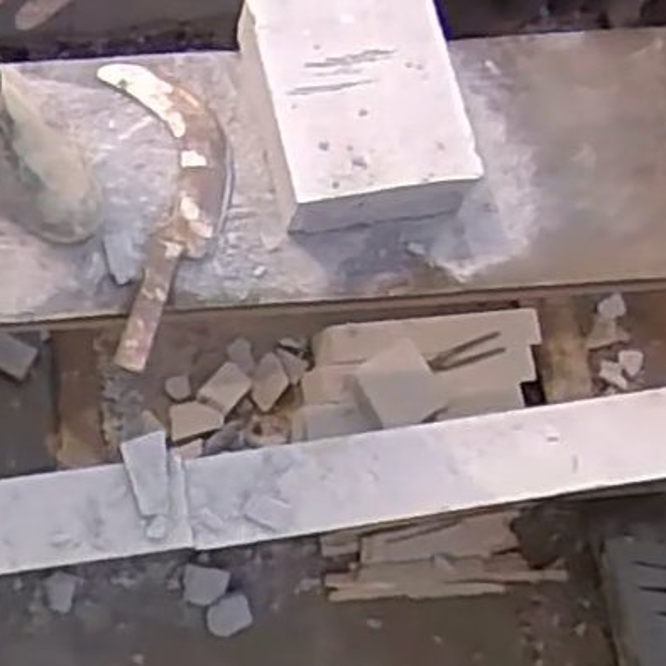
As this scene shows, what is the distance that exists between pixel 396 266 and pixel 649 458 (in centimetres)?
35.6

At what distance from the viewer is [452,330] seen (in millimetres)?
2805

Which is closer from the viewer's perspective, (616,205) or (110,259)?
(110,259)

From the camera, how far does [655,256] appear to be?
125.2 centimetres

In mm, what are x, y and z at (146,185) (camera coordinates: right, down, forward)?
(-202, -160, 1136)

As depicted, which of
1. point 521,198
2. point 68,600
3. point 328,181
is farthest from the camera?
point 68,600

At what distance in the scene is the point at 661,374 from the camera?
2882mm

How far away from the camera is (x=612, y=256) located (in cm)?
125.0

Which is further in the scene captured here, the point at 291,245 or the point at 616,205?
the point at 616,205

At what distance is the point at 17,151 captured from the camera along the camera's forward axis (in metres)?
1.047

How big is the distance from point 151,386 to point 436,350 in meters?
0.738

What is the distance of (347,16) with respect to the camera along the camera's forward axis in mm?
1107

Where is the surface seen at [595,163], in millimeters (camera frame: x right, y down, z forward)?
(288, -193, 1249)

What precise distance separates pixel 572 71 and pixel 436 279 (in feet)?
0.951

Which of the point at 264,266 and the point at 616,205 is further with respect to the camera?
the point at 616,205

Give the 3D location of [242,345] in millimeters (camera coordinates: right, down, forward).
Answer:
(-247, 31, 2899)

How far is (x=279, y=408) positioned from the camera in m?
2.830

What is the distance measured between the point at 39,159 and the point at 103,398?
182.0 cm

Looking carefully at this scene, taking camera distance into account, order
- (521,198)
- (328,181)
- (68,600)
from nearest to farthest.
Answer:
(328,181) < (521,198) < (68,600)

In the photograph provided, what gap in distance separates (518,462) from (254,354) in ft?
5.539

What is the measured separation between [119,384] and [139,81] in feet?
5.784

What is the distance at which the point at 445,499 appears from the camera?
4.032 feet

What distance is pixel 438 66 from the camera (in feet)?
3.649
